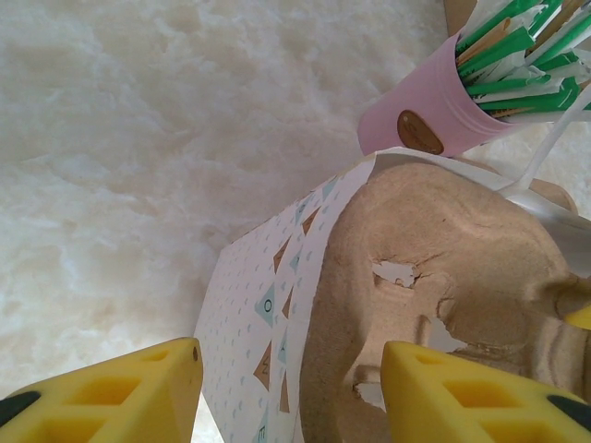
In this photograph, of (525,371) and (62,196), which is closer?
(525,371)

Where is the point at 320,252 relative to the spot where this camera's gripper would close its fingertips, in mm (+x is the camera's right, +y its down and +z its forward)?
(8, -27, 3)

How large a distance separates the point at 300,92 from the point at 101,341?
0.334m

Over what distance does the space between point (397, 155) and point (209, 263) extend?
0.900ft

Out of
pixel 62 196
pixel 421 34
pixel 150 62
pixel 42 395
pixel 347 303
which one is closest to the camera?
pixel 42 395

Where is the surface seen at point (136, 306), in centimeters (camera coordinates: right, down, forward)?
(-13.7, 7.3, 32.3)

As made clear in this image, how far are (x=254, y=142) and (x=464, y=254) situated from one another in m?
0.299

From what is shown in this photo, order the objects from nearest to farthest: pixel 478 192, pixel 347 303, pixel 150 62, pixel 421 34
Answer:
pixel 347 303 → pixel 478 192 → pixel 150 62 → pixel 421 34

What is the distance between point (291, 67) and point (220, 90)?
0.096m

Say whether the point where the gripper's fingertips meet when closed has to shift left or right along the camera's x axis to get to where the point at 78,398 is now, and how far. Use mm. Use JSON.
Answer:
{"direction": "left", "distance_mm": 39}

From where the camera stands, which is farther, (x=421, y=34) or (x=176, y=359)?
(x=421, y=34)

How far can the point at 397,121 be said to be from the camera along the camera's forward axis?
0.380m

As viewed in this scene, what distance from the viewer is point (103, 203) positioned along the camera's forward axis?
33.1 centimetres

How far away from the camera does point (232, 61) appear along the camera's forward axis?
0.408m

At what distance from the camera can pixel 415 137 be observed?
0.371 metres

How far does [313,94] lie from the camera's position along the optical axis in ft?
1.434

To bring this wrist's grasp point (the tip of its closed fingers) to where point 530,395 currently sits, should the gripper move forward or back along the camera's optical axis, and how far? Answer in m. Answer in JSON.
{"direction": "back", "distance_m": 0.031}

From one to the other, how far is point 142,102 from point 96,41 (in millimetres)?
75

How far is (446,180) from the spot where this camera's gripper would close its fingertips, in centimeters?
7.0

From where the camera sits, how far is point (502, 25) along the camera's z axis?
0.246 m

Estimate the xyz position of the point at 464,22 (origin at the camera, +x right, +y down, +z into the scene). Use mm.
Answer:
(253, -293, 520)

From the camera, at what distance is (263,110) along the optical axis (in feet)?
1.342

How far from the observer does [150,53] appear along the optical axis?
37.6cm

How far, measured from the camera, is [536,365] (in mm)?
123

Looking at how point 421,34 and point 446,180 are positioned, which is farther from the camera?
point 421,34

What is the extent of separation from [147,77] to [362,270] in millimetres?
358

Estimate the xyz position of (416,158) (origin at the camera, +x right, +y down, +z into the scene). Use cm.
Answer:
(3.9, -2.0, 11.1)
